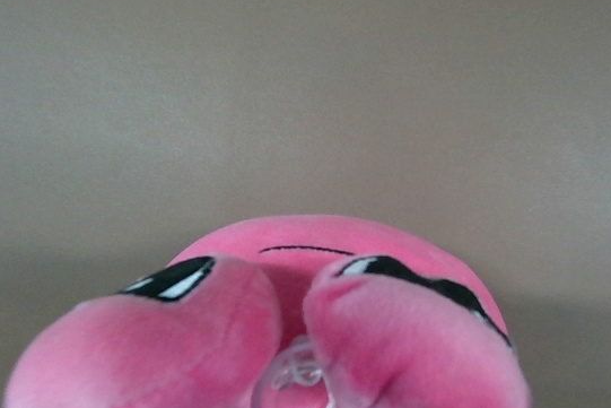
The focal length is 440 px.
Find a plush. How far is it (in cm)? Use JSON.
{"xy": [340, 354], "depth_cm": 9.3}
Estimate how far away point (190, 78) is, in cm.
25.9
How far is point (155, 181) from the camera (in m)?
0.27
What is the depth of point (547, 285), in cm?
27.1
